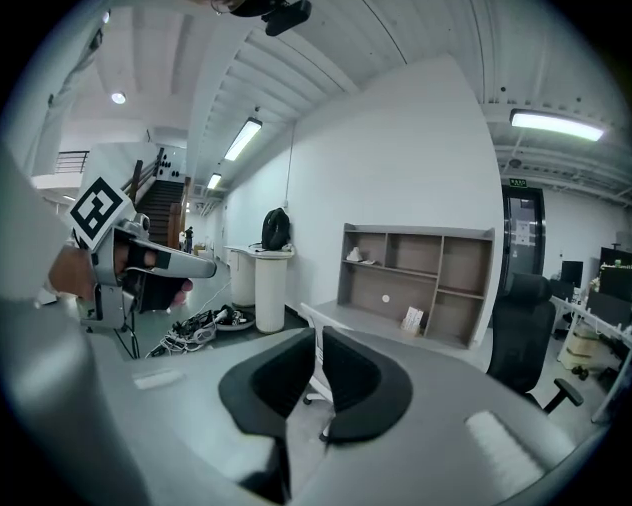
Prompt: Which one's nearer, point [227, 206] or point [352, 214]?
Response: Looking at point [227, 206] and point [352, 214], what sits nearer the lens is point [352, 214].

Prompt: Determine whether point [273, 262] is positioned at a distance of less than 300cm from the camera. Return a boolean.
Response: true

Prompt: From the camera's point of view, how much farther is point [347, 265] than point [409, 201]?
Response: Relative to the camera, point [347, 265] is deeper than point [409, 201] by 26.2cm.

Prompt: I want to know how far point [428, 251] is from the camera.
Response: The camera sees point [428, 251] at a depth of 75.1cm.

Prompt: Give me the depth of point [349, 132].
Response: The z-distance from the camera to point [349, 132] is 112.6cm.

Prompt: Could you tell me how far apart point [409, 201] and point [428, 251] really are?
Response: distance from point [409, 201] to point [428, 251] is roughly 33.3cm

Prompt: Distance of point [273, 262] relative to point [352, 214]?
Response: The distance from point [352, 214] to point [273, 262] is 75.6cm.

